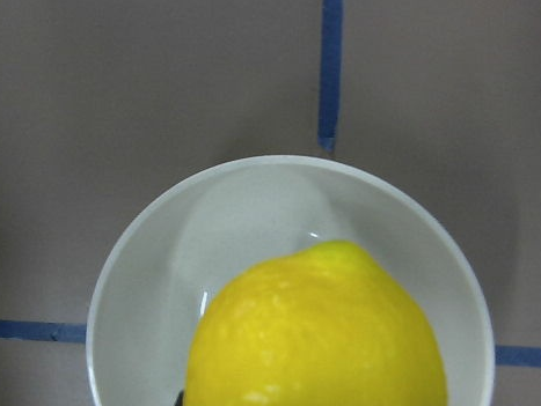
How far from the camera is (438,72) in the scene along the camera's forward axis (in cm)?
25.8

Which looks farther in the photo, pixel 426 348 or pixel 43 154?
pixel 43 154

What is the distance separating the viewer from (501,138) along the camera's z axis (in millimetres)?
257

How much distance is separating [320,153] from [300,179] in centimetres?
4.9

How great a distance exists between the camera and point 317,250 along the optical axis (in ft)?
0.63

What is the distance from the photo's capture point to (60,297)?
27.8 centimetres

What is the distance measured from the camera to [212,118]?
0.27m

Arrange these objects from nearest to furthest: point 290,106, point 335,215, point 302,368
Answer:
point 302,368 < point 335,215 < point 290,106

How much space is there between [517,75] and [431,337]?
143 millimetres

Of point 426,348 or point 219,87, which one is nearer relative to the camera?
point 426,348

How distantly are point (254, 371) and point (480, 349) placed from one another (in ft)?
0.29

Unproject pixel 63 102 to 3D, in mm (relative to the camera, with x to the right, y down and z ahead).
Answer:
(-105, -51, 274)

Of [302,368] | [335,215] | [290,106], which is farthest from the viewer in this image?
[290,106]

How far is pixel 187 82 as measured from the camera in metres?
0.27

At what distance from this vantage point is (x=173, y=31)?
26.8cm

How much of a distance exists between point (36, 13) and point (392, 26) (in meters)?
0.18

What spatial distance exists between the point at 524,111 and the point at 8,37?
25.6cm

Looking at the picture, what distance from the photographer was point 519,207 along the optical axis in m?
0.26

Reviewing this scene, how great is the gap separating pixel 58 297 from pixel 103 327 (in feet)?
0.27

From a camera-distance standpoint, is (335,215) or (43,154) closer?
(335,215)

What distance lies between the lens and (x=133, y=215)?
0.897 feet

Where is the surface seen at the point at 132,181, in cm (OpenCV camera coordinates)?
(-7.0, -1.1, 27.3)

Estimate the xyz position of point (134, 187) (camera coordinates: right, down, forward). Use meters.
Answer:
(-0.069, -0.008, 0.273)
